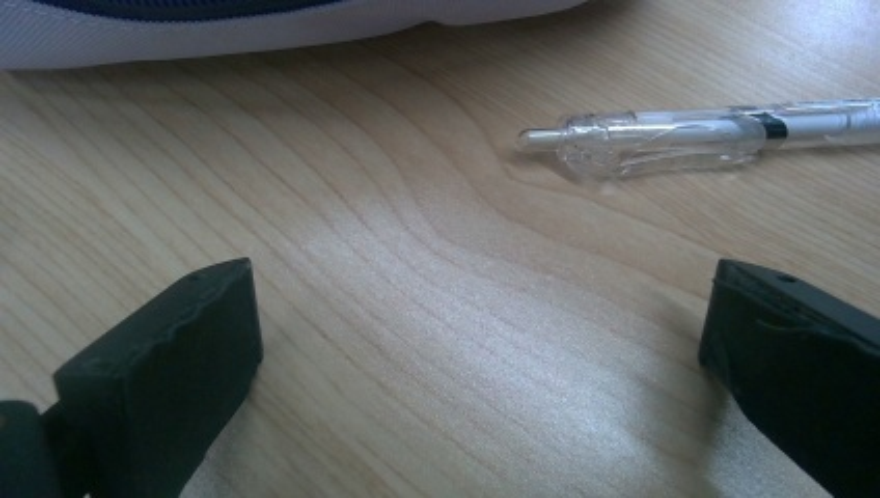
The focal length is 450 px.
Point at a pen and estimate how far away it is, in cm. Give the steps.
Pixel: (615, 144)
Opposite edges: (697, 110), (700, 166)
Apparent span = √((700 - 697)² + (166 - 110)²) = 56 px
Physical span ≈ 1.4 cm
Depth = focal length · physical span / apparent span = 450 · 1.4 / 56 = 11.2 cm
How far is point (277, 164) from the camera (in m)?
0.118
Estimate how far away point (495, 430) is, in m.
0.089
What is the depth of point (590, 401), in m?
0.092
